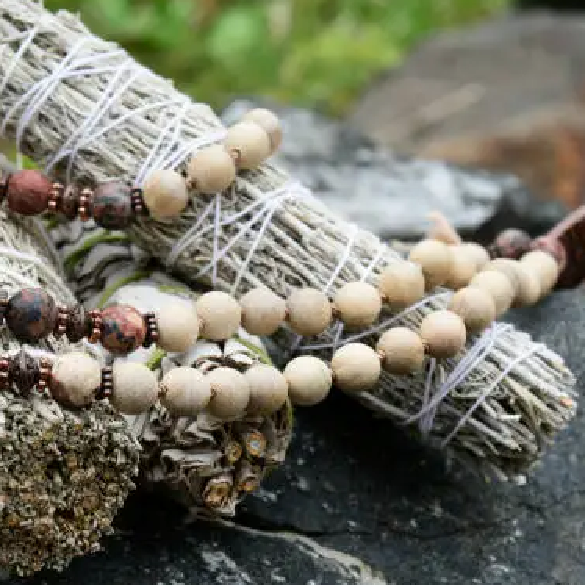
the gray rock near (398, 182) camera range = 0.40 m
